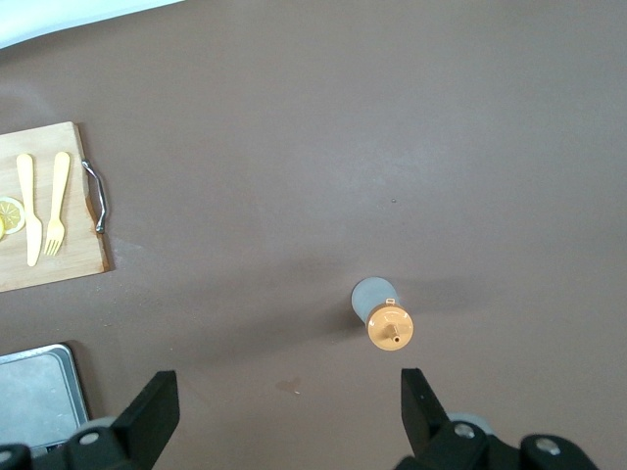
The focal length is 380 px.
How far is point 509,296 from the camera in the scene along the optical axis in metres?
0.595

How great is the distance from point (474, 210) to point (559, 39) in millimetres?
287

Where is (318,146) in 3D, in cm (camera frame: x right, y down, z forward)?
(0.5, -14.0, 59.1)

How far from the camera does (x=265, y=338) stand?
24.00 inches

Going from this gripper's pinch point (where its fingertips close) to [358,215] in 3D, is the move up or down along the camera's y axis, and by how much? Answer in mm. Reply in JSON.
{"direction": "up", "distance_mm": 92}

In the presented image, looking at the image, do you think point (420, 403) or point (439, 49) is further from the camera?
point (439, 49)

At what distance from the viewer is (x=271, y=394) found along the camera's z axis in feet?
2.016

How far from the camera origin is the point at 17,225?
0.589m

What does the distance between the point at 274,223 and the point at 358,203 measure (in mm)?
135

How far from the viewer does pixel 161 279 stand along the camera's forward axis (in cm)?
60.9

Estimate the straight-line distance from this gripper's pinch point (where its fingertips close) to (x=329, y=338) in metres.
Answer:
0.456

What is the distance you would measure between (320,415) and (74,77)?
0.669 meters

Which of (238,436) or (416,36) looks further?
(238,436)

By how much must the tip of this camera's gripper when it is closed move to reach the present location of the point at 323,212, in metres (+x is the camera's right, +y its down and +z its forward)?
(0.023, -0.097, 0.433)

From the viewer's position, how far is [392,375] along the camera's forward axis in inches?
23.93

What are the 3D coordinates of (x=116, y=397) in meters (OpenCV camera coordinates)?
(-0.331, 0.266, 0.622)

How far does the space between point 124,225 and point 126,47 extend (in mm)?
281

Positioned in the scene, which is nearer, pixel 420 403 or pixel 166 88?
pixel 420 403

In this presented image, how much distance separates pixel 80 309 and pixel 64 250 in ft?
0.335

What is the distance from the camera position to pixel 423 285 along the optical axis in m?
0.599

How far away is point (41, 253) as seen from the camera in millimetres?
592

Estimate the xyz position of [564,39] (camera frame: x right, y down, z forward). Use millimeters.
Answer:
(378, -299, 570)

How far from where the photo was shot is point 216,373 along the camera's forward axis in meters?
0.615

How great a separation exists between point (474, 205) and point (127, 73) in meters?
0.582

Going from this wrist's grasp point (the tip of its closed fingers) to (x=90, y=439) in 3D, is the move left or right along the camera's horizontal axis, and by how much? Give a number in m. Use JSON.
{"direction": "left", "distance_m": 0.051}
